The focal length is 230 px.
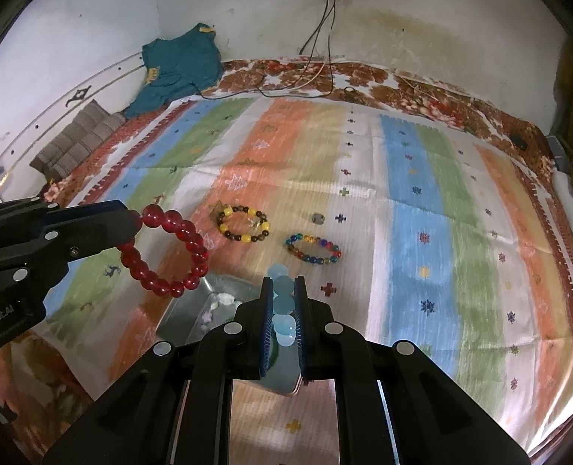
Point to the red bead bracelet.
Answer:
[165,254]

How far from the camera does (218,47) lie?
0.829 metres

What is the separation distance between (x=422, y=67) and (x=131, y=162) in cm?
110.4

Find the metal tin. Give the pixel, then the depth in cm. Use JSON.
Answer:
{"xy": [191, 315], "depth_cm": 23.4}

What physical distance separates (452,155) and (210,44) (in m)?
1.119

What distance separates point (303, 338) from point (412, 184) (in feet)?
1.338

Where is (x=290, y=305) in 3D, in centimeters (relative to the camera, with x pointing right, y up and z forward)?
(0.2, -3.8, 11.6)

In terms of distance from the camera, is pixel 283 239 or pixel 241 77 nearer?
pixel 283 239

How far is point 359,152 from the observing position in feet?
1.456

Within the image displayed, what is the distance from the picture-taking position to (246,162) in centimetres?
43.3

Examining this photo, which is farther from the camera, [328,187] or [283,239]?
[328,187]

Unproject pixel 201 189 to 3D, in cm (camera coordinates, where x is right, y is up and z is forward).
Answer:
(-15.2, 7.7, 38.7)

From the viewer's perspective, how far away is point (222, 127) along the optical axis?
1.733 ft

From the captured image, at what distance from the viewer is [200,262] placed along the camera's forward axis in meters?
0.152

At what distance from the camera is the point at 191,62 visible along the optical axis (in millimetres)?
734

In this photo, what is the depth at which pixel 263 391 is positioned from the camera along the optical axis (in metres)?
0.196

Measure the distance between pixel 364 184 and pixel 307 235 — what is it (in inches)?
5.85

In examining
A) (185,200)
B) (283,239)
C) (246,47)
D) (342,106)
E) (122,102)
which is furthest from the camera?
(246,47)

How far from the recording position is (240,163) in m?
0.431
